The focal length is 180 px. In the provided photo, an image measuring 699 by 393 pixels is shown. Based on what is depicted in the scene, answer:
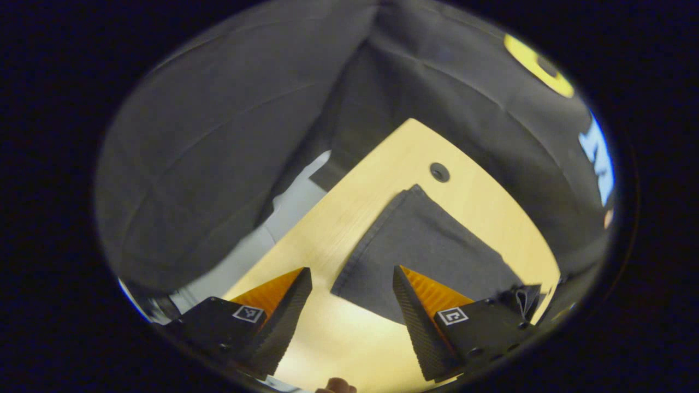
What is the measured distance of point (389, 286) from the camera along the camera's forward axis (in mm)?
220

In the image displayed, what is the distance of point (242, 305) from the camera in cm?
6.5

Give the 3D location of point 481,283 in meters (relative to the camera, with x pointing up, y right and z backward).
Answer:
(-0.180, 0.251, -0.220)

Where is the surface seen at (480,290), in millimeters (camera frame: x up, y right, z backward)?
(-196, 247, -214)

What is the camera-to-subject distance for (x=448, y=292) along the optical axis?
0.278 feet

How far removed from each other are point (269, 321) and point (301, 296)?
0.175 feet

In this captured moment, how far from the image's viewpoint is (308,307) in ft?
0.68

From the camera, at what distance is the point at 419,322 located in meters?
0.07

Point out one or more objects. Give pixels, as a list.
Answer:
- worktop (481,202)
- jeans (420,251)

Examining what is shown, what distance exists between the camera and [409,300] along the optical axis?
8.7cm

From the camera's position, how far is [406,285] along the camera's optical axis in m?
0.10

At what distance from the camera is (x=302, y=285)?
0.389 feet

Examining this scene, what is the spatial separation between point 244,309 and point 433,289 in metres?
0.12

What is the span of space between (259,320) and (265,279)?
202mm
